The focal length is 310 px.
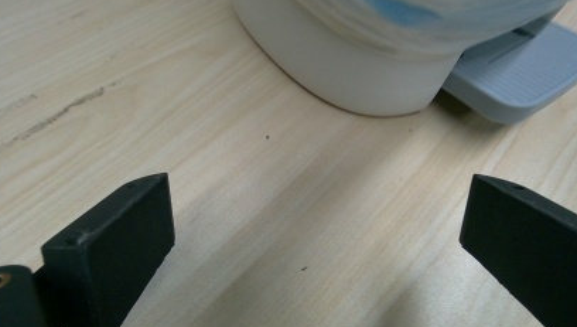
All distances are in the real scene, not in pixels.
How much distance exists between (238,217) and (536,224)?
0.336 feet

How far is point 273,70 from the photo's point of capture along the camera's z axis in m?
0.180

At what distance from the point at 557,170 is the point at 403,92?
0.083 m

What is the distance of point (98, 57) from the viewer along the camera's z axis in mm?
191

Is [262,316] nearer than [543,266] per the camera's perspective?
No

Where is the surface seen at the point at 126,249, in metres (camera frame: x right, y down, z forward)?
(-0.035, 0.019, 0.066)

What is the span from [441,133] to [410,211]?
4.8 centimetres

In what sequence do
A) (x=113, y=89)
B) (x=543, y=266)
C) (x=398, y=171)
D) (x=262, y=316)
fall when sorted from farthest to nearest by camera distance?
(x=113, y=89) → (x=398, y=171) → (x=262, y=316) → (x=543, y=266)

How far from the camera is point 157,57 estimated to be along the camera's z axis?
0.622 ft

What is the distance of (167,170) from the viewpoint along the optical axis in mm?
147

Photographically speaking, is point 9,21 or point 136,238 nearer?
point 136,238

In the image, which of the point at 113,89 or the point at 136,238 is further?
the point at 113,89

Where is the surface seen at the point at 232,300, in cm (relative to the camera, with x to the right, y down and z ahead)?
(-2.1, 5.2, 11.7)

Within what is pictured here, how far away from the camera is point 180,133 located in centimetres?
15.8

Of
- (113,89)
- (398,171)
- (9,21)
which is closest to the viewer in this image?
(398,171)

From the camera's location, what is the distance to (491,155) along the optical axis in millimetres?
147

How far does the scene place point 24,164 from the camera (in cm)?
15.0

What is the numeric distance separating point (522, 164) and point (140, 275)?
165 mm

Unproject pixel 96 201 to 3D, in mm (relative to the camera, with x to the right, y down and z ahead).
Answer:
(-87, 17, 139)

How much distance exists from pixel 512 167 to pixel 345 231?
8.7 cm

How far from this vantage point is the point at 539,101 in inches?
4.95

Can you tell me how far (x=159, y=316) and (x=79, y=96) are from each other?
131 millimetres

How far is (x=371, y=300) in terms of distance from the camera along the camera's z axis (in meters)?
0.115
